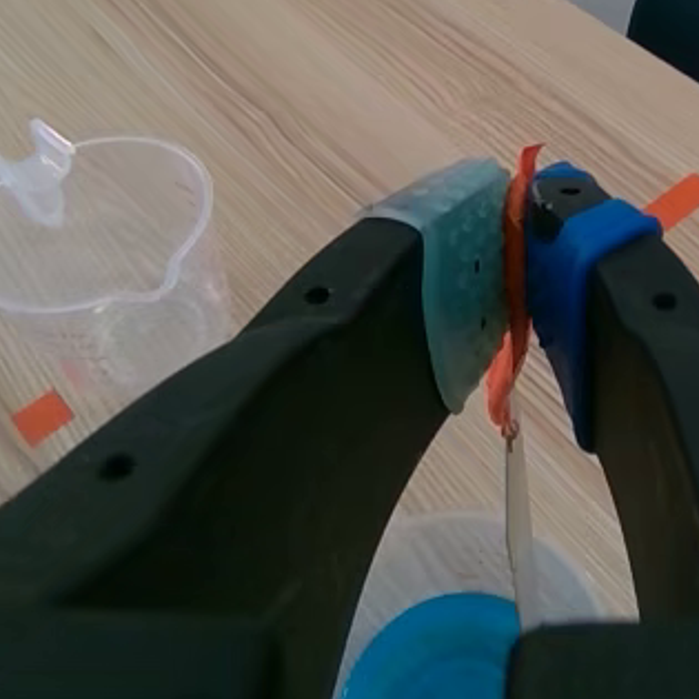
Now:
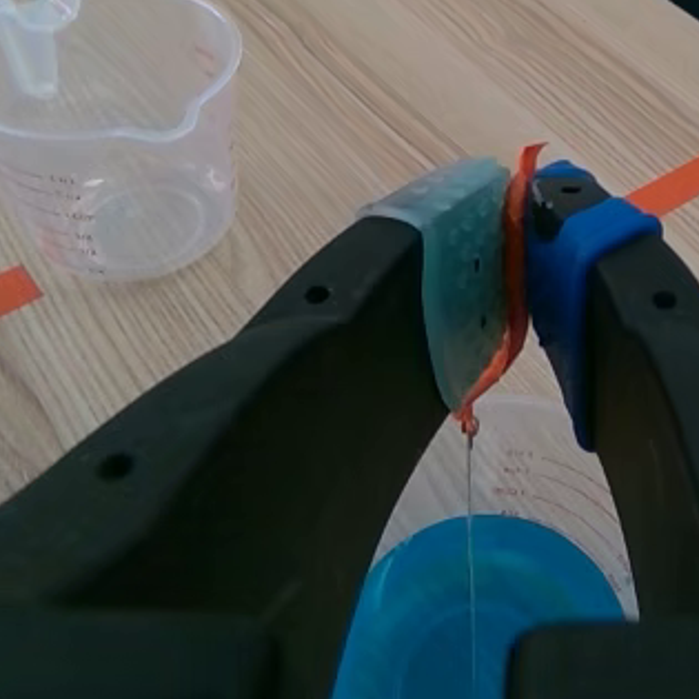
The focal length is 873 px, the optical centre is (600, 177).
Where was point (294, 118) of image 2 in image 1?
[278, 211]
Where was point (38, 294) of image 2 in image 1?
[71, 415]
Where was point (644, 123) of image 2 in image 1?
[600, 173]
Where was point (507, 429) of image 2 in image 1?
[482, 496]
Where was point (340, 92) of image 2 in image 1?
[318, 178]
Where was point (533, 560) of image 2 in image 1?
[499, 627]
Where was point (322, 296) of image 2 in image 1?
on the gripper
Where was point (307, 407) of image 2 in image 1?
on the gripper
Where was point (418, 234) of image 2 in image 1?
on the gripper
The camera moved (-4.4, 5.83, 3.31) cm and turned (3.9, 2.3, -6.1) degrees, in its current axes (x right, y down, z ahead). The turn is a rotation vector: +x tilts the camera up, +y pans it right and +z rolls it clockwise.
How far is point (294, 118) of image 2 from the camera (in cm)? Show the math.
Match in image 1: (278, 211)
Lens distortion: small
With the camera's turn undone = (278, 211) rotated by (-3.9, -2.3, 6.1) degrees = (231, 235)
Shift in y = 235 - 118 = 117 px
Pixels from centre = 235 - 177 = 58 px
Depth = (focal length * move down - pixels from centre * move ahead) / shift = (873 * 5.83 - 58 * 3.31) / 117 = (5089.59 - 191.98) / 117 = 4897.61 / 117 = 41.9 cm
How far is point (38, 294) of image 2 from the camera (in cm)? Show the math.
Match in image 1: (71, 415)
Lens distortion: too large to triangulate
Depth ≈ 32.2 cm
